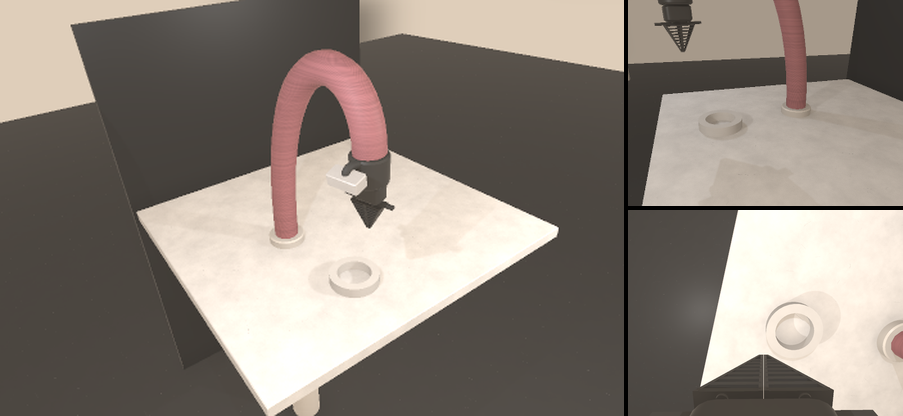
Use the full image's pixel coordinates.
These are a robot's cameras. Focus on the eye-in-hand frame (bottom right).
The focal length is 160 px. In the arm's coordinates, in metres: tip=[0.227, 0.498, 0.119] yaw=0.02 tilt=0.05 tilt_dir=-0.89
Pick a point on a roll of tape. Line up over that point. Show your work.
Roll of tape: at (799, 347)
Going straight down, the gripper lands at: (760, 309)
Gap right in the picture ~ 0.081 m
Gap up in the picture ~ -0.076 m
Picture right, in the arm's axes = (cos(yaw), sin(yaw)) = (cos(0.02), sin(0.02)) = (1.000, 0.020)
Picture up, in the arm's axes = (-sin(yaw), cos(yaw)) = (-0.020, 1.000)
Move = gap right * picture right + gap up * picture up = 0.081 * (1.000, 0.020) + (-0.076) * (-0.020, 1.000) = (0.083, -0.074) m
New position = tip + move = (0.227, 0.498) + (0.083, -0.074) = (0.310, 0.424) m
Length of the move = sqrt(0.083**2 + (-0.074)**2) = 0.111 m
Already lined up (within 0.02 m)? 0.111 >= 0.02, so no
